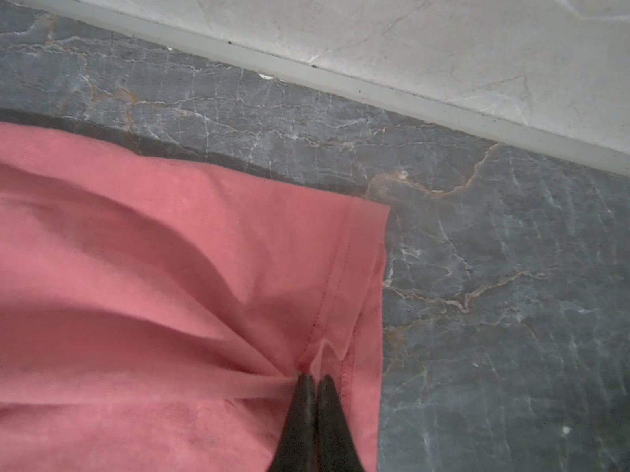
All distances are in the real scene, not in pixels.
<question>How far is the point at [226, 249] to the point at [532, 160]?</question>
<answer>21.0 centimetres.</answer>
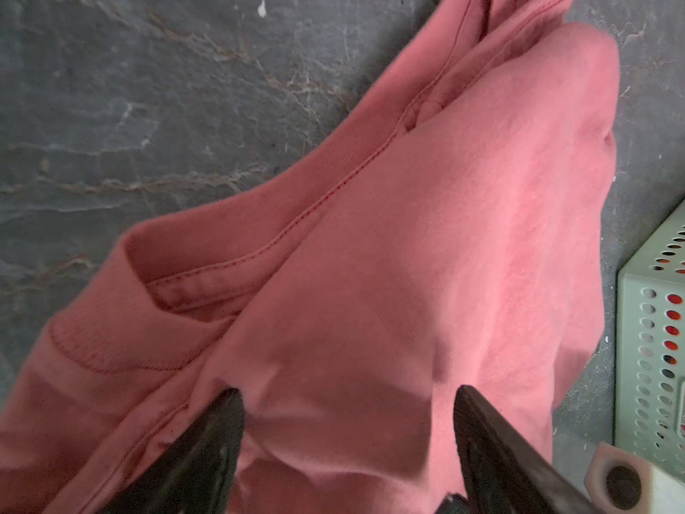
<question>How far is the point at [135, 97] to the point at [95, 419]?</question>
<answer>8.1 centimetres.</answer>
